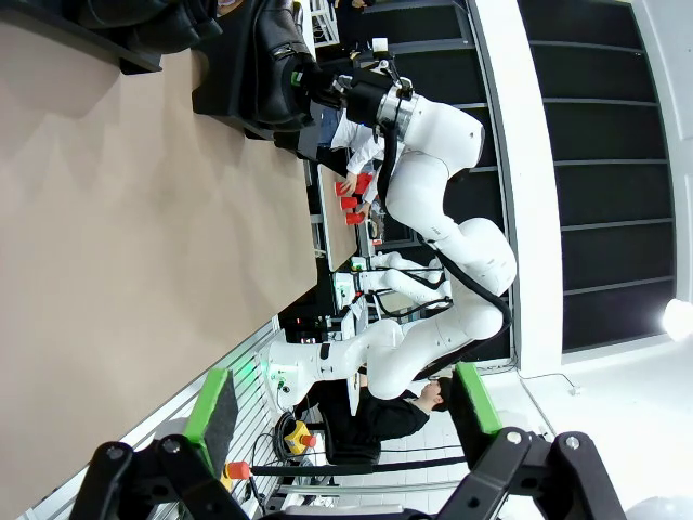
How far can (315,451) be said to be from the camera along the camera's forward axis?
4.133 ft

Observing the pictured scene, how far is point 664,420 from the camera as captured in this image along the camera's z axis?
8.149 feet

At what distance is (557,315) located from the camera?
3942 mm

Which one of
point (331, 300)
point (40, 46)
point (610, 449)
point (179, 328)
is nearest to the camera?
point (40, 46)

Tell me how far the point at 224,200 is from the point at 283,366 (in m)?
0.570

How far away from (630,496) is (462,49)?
4680 mm

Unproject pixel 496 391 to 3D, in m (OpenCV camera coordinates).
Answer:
(1.653, 1.378, 3.948)

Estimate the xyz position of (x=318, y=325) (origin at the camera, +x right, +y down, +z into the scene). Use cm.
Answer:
(-15.2, 33.8, 220.7)

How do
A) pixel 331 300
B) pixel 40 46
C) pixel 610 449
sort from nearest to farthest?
pixel 40 46, pixel 331 300, pixel 610 449

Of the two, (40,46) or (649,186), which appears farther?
(649,186)

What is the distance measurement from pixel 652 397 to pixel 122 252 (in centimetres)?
428.9

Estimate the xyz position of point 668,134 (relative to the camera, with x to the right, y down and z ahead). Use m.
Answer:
(3.750, -1.521, 3.261)

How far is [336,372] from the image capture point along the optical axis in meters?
1.068

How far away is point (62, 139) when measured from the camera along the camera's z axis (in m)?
0.285

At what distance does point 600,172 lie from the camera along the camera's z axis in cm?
364.6

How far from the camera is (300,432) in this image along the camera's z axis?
1112 mm

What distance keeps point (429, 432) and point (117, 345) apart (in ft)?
11.876

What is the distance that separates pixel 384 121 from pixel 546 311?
406.8cm

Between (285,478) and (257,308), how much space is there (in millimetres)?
672

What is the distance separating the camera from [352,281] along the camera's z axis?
225.0 centimetres

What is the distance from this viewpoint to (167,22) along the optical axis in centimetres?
26.7

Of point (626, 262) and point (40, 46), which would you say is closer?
point (40, 46)

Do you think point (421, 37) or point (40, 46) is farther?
point (421, 37)
